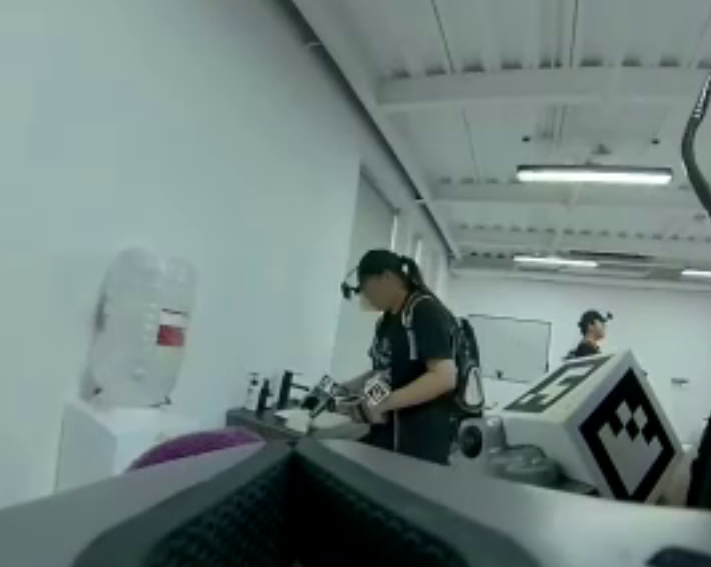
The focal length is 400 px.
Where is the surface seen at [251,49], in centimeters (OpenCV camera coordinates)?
(-47.3, -112.8, 169.1)

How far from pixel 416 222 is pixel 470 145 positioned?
4.223ft

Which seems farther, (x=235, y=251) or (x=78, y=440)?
(x=235, y=251)

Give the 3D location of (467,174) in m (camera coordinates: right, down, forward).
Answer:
(1.180, -1.118, 4.082)

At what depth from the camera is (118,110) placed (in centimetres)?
109.4

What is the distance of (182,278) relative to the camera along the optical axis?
3.742 feet

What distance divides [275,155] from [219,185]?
46.1cm

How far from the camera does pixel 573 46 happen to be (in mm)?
2120

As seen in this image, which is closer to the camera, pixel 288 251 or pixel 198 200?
pixel 198 200

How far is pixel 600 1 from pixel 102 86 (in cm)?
246.7

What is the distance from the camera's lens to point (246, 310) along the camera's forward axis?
5.971ft

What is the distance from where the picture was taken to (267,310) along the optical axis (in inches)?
78.16

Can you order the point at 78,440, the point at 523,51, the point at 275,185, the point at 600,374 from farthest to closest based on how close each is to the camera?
the point at 523,51
the point at 275,185
the point at 78,440
the point at 600,374

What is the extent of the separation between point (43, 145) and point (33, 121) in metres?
0.075

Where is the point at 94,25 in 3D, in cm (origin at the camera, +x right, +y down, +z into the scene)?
(-80.5, -82.2, 95.2)

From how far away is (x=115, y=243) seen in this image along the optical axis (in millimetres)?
1147

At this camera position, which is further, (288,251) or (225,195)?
(288,251)

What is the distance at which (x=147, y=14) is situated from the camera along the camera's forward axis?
44.50 inches

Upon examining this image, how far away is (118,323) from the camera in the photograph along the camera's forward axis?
1.024 meters

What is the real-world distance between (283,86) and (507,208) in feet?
10.892

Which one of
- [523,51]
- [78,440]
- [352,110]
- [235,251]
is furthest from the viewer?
[352,110]

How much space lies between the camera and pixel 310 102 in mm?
2225

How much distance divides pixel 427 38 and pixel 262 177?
145.2cm
